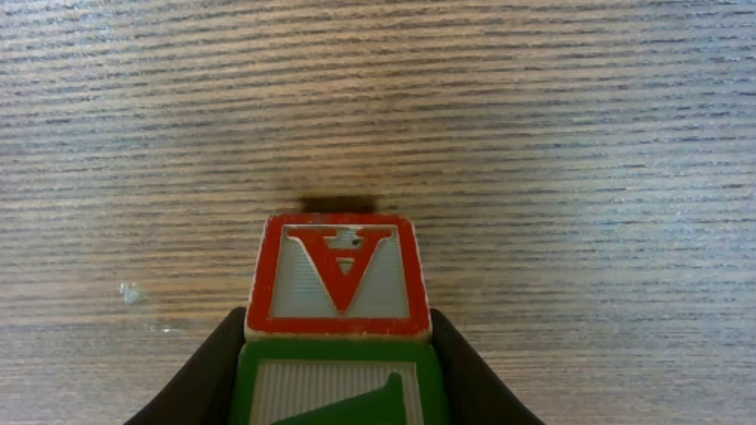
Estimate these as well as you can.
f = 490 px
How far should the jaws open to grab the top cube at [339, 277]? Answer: 1.1 inches.
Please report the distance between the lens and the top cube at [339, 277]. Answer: 3.3 inches.
